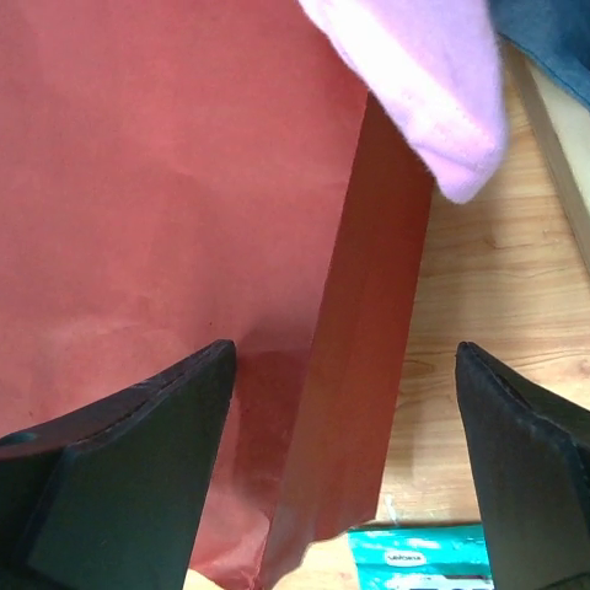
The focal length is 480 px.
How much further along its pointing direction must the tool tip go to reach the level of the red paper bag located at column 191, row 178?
about 2.1 inches

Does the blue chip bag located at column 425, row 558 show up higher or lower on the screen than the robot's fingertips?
lower

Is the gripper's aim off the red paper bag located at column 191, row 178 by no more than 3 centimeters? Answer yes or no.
no

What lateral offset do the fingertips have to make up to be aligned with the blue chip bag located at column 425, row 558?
1.6 inches right

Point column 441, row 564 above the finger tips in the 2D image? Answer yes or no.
no

